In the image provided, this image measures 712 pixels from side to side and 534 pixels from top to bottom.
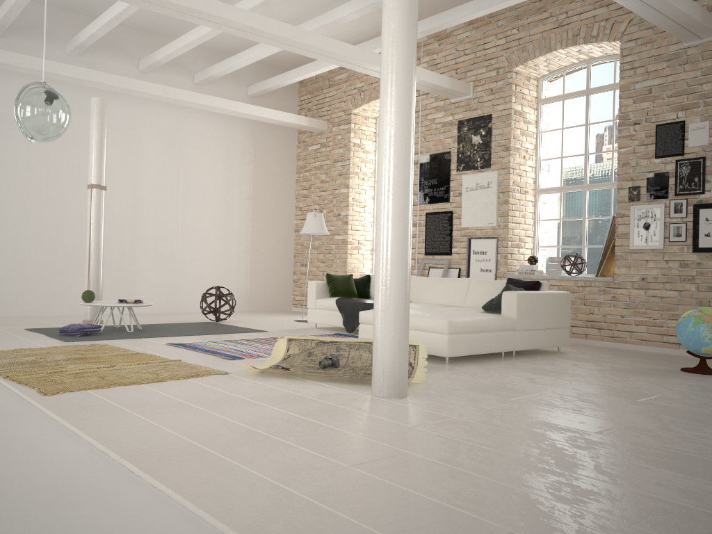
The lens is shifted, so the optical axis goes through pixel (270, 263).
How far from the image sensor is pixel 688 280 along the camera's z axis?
689cm

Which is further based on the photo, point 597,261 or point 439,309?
point 597,261

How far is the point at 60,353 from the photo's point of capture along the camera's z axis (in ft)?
18.5

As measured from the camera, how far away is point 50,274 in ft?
31.5

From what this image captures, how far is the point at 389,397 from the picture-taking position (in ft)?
13.4

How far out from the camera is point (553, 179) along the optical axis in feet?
29.2

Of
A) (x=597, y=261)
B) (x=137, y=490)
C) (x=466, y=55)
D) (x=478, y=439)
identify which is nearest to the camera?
(x=137, y=490)

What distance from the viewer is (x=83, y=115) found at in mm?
9893

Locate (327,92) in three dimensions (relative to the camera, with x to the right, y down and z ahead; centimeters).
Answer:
(108, -327, 1181)

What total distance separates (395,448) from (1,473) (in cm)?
174

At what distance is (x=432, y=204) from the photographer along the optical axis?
9.75 m

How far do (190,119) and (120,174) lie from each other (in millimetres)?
1697

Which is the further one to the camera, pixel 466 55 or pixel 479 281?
pixel 466 55

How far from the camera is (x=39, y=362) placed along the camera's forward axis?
5111mm

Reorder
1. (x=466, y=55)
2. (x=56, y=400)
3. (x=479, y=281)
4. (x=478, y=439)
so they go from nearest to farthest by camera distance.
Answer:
(x=478, y=439)
(x=56, y=400)
(x=479, y=281)
(x=466, y=55)

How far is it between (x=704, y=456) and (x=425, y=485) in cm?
155

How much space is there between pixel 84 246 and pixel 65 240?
1.05ft

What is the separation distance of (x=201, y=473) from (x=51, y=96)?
4128 millimetres

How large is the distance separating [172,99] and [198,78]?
122 centimetres

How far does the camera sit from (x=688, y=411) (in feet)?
13.0

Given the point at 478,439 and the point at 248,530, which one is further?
the point at 478,439

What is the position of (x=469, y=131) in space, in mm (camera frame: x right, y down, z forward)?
(2960, -1963, 9214)

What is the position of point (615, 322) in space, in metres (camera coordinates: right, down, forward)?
(4.16, 0.72, 7.49)
